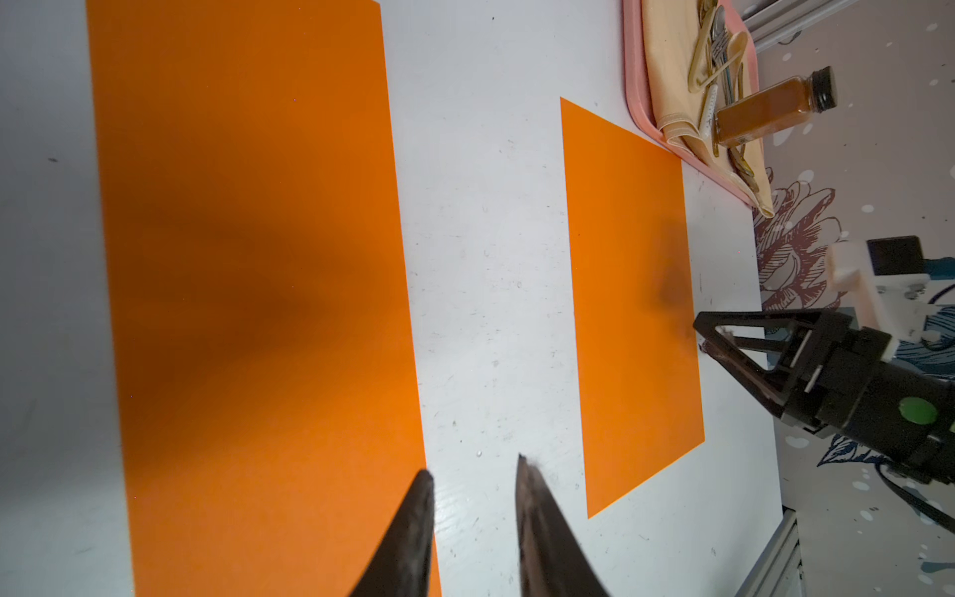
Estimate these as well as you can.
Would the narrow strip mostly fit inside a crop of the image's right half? no
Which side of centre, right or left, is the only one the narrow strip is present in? left
